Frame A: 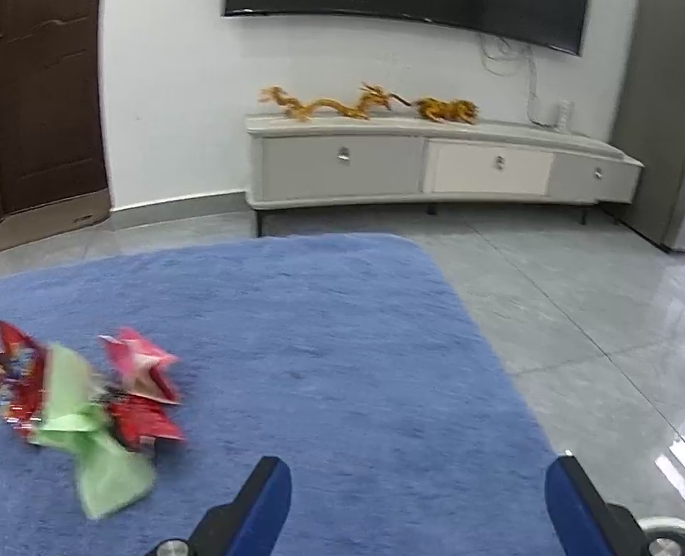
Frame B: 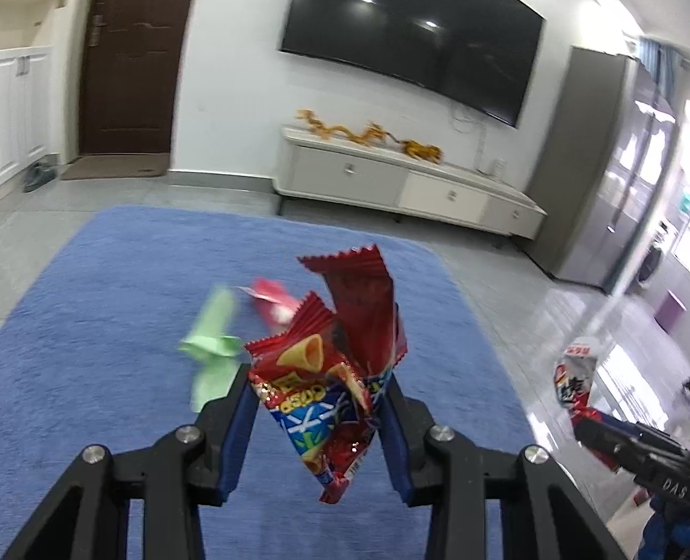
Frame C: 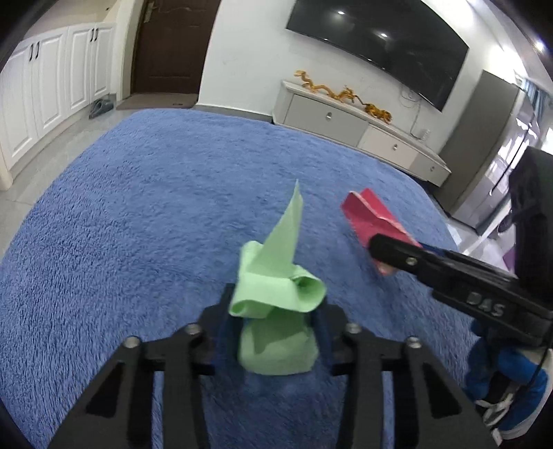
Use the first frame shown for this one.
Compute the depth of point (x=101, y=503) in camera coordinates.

0.21m

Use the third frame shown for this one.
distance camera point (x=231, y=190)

0.20m

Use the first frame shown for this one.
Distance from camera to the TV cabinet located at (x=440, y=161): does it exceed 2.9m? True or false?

false

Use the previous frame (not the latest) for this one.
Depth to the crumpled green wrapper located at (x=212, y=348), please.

0.23m

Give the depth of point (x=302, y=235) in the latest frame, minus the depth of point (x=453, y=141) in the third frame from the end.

-1.42m

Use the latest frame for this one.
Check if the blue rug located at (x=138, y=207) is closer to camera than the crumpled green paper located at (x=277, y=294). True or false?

false

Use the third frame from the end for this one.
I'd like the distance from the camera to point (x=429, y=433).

0.27m

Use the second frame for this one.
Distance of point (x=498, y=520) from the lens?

0.20m

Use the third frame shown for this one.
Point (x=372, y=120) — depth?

1.26m

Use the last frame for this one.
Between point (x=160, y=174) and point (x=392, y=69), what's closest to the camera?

point (x=160, y=174)

